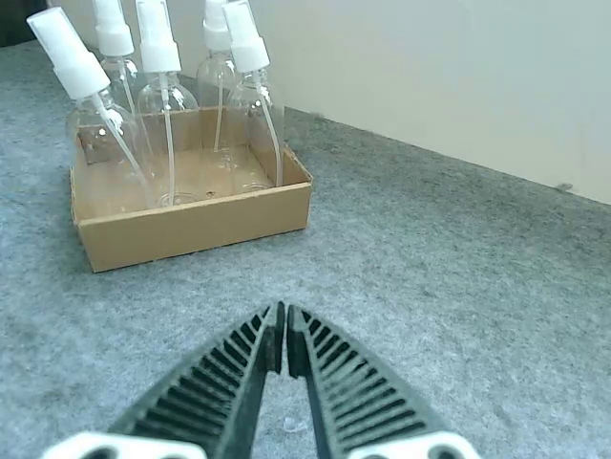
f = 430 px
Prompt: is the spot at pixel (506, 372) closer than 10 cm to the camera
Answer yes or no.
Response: No.

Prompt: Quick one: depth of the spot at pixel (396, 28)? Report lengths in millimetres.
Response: 412 mm.

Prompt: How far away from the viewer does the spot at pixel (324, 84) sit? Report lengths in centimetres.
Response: 48.0 cm.

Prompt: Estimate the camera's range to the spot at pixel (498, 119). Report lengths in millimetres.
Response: 410 mm.

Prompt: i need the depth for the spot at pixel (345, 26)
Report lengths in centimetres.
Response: 43.4 cm.

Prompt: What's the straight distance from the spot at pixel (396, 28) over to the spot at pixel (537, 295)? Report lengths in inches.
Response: 10.8 in.

